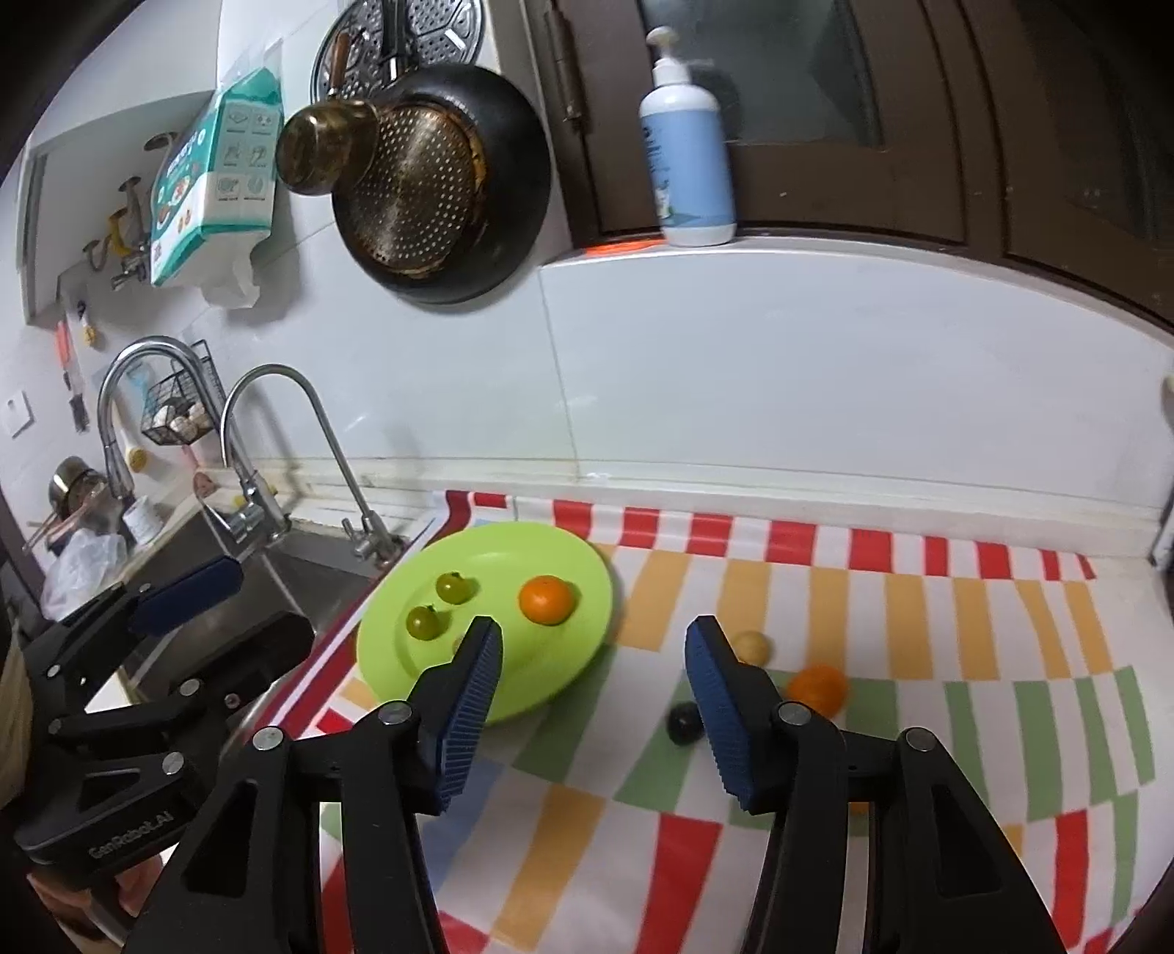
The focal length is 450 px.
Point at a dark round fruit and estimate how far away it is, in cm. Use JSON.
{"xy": [682, 723], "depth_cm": 24.1}
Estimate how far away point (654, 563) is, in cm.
38.6
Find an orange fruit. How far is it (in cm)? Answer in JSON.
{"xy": [544, 601], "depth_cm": 32.5}
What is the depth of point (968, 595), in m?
0.277
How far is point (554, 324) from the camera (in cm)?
35.4
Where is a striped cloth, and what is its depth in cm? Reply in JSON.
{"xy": [588, 833], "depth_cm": 20.8}
